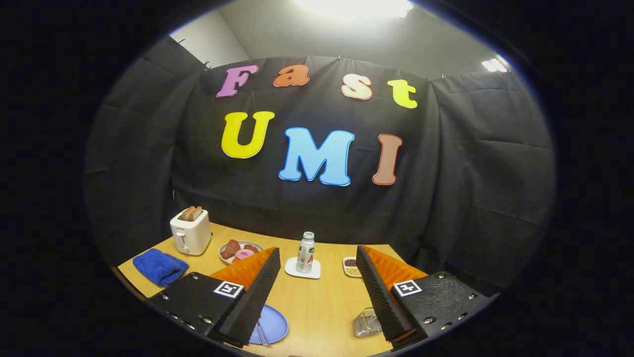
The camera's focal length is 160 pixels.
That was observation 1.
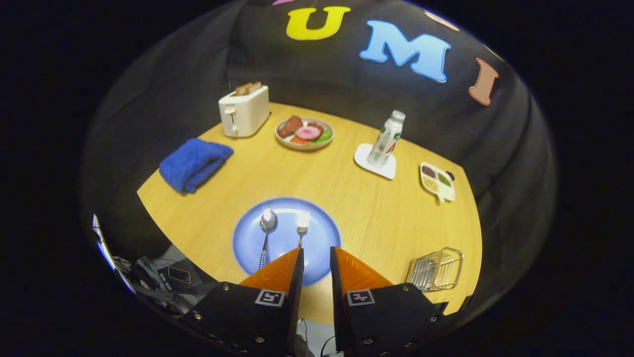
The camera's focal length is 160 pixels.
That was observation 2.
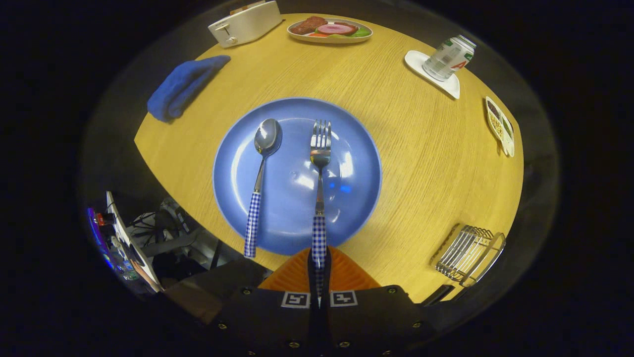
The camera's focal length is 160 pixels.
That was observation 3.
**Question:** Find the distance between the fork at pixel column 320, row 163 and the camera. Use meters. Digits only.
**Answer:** 0.181

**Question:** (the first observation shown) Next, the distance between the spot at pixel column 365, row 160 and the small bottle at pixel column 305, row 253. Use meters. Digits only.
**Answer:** 0.509

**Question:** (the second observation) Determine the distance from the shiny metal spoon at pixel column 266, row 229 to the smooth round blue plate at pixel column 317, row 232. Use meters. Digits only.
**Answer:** 0.094

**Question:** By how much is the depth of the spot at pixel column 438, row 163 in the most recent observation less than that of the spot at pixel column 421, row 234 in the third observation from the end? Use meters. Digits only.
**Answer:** 0.544

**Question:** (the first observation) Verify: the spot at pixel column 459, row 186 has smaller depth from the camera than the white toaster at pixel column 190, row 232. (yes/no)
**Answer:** no

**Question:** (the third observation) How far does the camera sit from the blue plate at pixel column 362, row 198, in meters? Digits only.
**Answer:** 0.181

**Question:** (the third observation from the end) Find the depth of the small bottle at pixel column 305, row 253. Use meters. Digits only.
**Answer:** 0.502

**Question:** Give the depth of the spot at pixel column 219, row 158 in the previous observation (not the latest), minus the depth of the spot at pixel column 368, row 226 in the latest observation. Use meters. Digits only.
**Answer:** 0.161

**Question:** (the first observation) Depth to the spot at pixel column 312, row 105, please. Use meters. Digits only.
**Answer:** 0.675

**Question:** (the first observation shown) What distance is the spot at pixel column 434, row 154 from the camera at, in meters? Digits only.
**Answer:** 0.679

